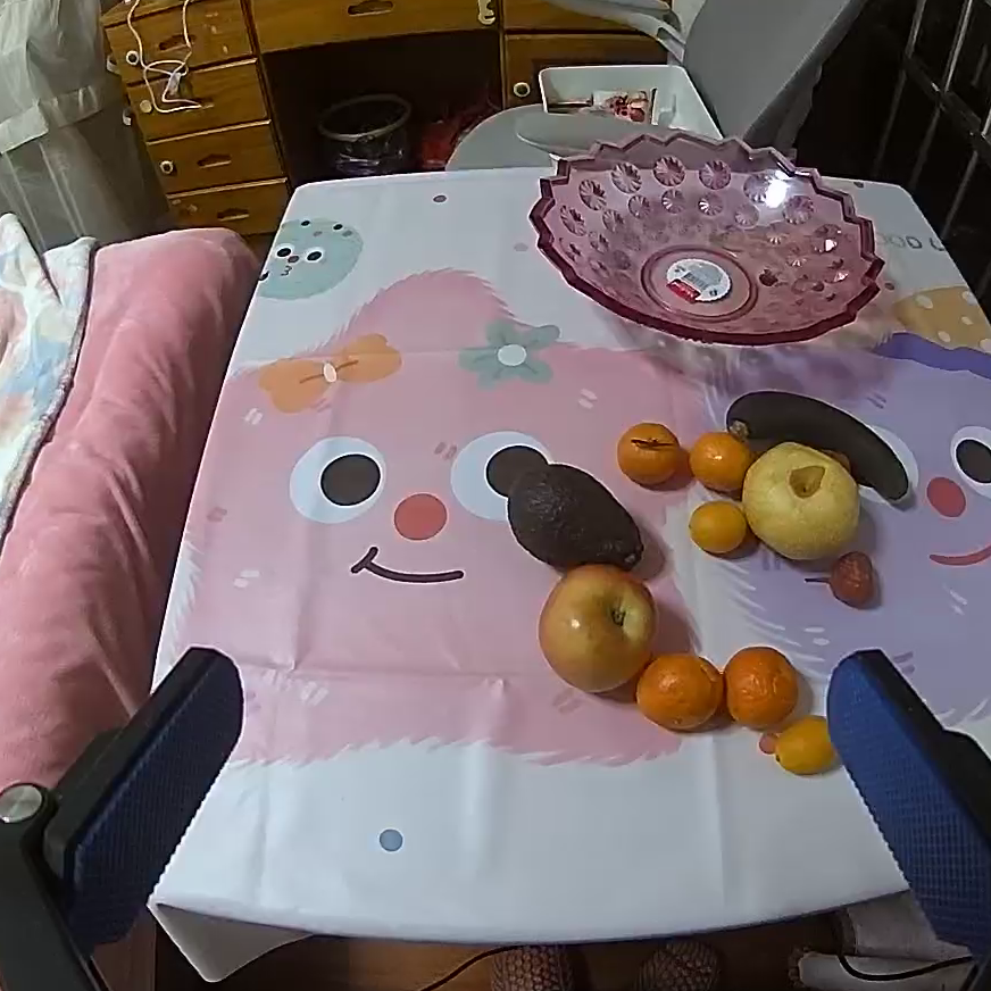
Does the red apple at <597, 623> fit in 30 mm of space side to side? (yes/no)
No.
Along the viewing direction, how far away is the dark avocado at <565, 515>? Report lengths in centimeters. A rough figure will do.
~38 cm.
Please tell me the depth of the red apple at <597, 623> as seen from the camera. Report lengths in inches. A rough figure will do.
~13 in.
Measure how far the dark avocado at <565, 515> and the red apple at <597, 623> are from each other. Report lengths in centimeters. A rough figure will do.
~7 cm.
